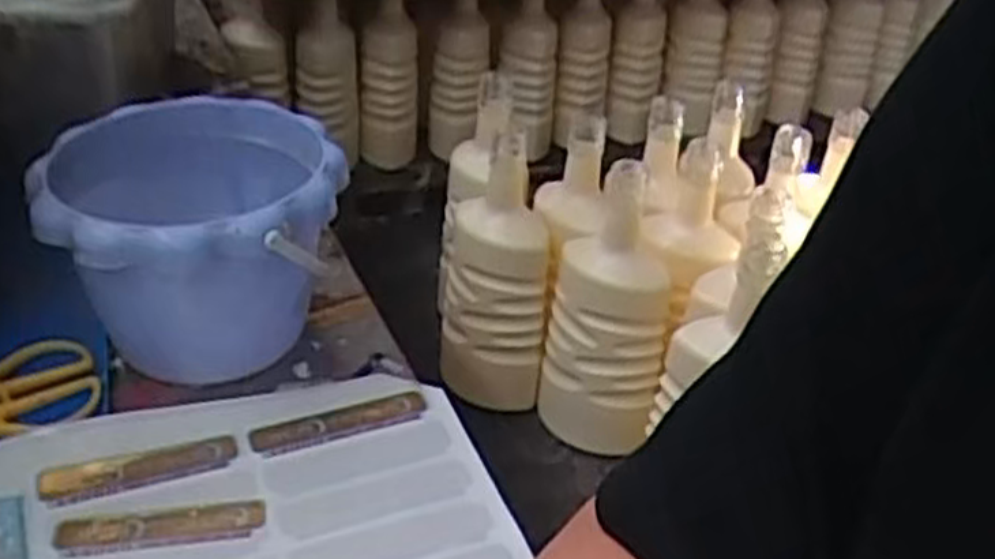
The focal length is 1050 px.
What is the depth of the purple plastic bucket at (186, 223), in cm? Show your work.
Opposite edges: (23, 183), (349, 183)
Physical span ≈ 17.6 cm
Span in the image = 349 − 23 = 326 px
Depth = focal length × physical span ÷ span in the image = 1050 × 17.6 ÷ 326 = 56.7 cm
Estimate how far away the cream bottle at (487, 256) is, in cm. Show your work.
Opposite edges: (505, 134), (489, 410)
Physical span ≈ 24.5 cm
Span in the image = √((505 − 489)² + (410 − 134)²) = 276 px
Depth = focal length × physical span ÷ span in the image = 1050 × 24.5 ÷ 276 = 93.2 cm
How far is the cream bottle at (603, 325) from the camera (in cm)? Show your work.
Opposite edges: (637, 161), (586, 452)
Physical span ≈ 24.6 cm
Span in the image = √((637 − 586)² + (452 − 161)²) = 295 px
Depth = focal length × physical span ÷ span in the image = 1050 × 24.6 ÷ 295 = 87.6 cm
